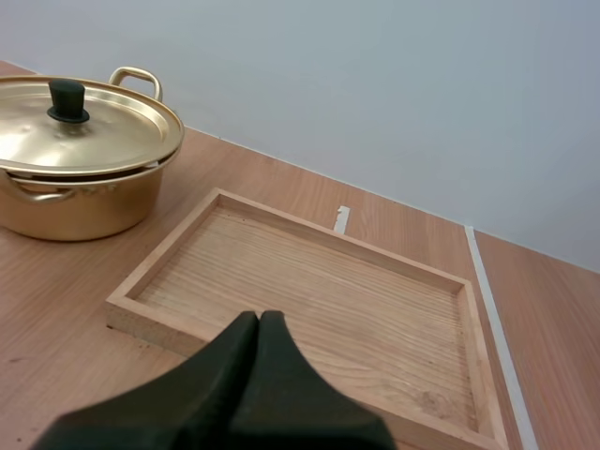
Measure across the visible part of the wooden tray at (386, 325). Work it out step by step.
Physical size ~ 26.0 cm
Edges: (155, 248), (494, 389)
Size in the image = sqrt((494 - 155)**2 + (389 - 248)**2) = 367 px
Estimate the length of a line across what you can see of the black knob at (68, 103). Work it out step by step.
Physical size ~ 3.1 cm
Edges: (68, 80), (68, 122)
Size in the image = 122 - 80 = 42 px
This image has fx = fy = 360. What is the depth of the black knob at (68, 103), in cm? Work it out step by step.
Distance from the camera = focal length * physical size / size in the image = 360 * 3.1 / 42 = 26.6 cm
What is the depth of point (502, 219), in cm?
46.2
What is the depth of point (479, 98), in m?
0.392
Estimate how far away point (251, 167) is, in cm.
45.2
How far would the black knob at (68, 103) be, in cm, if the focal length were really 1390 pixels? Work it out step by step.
Distance from the camera = focal length * physical size / size in the image = 1390 * 3.1 / 42 = 102.6 cm
